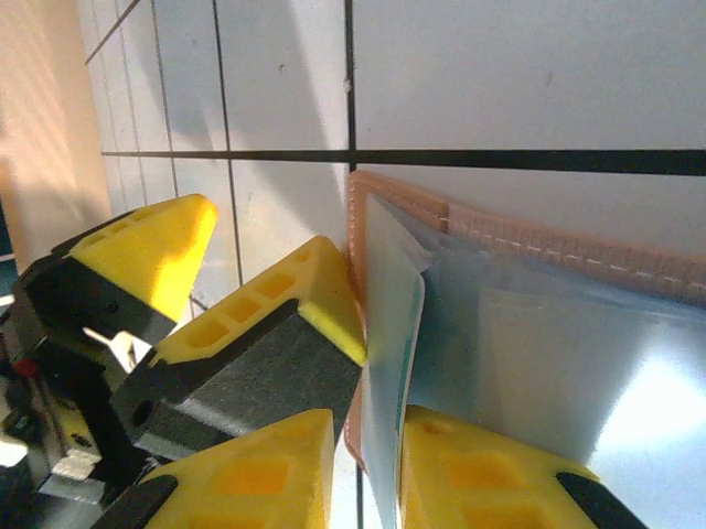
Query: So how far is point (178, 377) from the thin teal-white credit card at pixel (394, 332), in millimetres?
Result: Approx. 51mm.
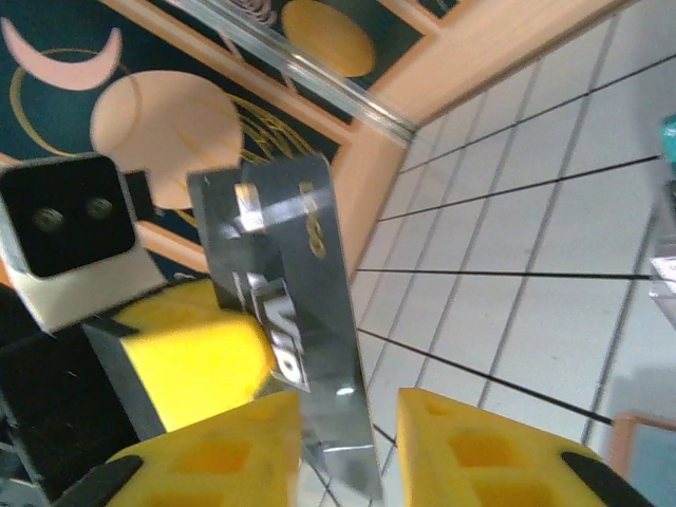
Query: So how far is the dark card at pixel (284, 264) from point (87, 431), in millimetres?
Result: Approx. 109mm.
